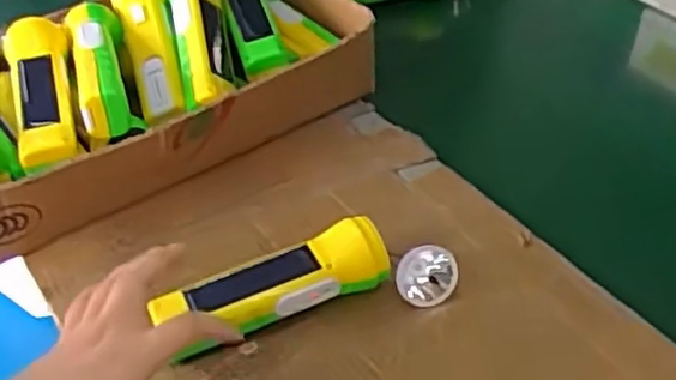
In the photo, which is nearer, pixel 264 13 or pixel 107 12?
pixel 107 12

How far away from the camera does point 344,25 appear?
73.5cm

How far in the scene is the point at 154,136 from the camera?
585mm

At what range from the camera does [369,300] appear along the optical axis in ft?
1.821

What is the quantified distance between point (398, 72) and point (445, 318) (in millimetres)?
839

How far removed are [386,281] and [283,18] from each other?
1.033 feet

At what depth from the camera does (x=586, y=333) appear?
531 mm

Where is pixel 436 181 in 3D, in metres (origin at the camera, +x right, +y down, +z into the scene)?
(0.082, -0.007, 0.646)

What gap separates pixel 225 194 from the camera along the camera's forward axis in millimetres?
638

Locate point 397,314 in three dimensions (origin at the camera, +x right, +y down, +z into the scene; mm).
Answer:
(42, 89, 546)

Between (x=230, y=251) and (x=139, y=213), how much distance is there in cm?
8.4

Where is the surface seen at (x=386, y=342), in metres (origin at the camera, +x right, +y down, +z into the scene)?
(0.033, 0.104, 0.527)

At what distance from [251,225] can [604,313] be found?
27.2 cm

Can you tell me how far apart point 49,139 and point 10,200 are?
0.192 ft

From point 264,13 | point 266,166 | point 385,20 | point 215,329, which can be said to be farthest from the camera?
point 385,20

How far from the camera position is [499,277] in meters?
0.564

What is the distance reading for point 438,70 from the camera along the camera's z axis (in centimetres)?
132.1

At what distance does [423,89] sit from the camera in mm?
1352

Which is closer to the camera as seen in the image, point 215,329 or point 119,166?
point 215,329

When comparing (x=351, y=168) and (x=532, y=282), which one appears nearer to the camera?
(x=532, y=282)

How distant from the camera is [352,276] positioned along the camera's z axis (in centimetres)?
52.7

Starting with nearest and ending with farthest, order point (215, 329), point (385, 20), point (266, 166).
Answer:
point (215, 329) < point (266, 166) < point (385, 20)

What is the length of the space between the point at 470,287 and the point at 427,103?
84.4cm
